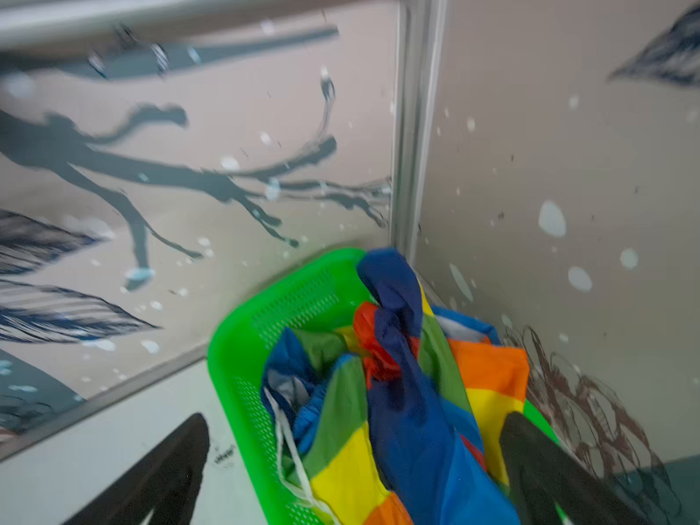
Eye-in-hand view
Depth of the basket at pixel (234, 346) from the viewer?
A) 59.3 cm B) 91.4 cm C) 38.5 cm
C
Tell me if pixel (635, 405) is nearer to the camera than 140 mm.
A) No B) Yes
A
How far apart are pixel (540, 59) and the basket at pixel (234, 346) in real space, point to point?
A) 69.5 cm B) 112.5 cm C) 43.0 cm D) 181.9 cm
C
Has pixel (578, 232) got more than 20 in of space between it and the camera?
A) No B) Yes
A
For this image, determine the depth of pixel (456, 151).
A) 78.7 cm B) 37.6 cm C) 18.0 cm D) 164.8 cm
B
